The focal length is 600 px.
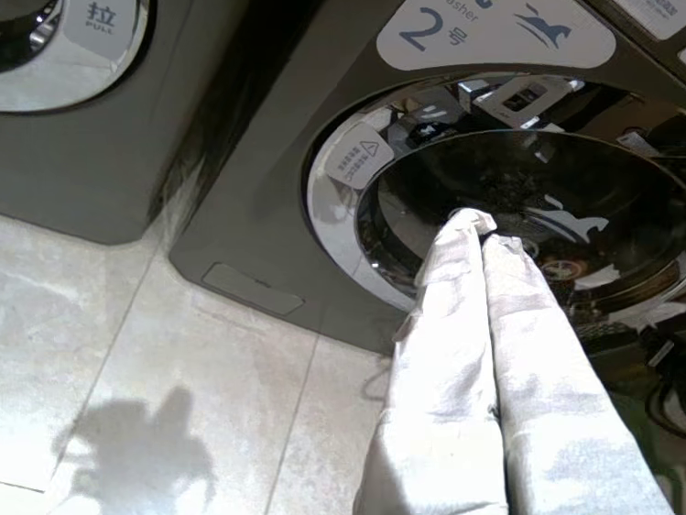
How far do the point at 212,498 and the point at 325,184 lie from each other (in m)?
0.626

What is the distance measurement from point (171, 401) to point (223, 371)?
0.341 feet

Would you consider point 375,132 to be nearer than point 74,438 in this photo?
Yes

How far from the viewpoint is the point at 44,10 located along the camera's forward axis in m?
0.627

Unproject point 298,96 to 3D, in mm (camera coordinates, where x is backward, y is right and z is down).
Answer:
(-637, -45, -166)

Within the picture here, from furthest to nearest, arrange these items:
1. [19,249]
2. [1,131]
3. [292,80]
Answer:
1. [19,249]
2. [1,131]
3. [292,80]

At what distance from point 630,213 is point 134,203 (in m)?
0.713

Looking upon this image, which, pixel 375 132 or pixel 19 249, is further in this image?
pixel 19 249

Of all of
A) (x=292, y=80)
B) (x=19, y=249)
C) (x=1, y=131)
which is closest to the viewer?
(x=292, y=80)

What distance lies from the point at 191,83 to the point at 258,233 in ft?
0.850

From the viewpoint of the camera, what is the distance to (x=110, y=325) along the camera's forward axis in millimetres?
1082

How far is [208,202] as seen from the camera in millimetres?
903

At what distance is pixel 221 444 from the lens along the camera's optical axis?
42.70 inches

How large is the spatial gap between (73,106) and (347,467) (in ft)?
2.576

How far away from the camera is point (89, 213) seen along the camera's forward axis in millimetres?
998

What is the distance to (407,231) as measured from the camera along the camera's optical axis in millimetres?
789

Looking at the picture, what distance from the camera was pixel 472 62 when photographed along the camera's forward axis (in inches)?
20.31

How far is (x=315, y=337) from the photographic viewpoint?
4.039 feet

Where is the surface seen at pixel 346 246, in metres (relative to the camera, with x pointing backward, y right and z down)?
(-0.840, 0.007, -0.014)

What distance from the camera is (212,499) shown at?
1.046 metres

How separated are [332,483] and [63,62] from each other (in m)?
0.832

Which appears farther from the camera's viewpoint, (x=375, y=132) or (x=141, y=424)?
(x=141, y=424)

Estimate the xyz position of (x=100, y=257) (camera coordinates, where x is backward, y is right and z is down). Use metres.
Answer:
(-1.114, -0.422, 0.003)
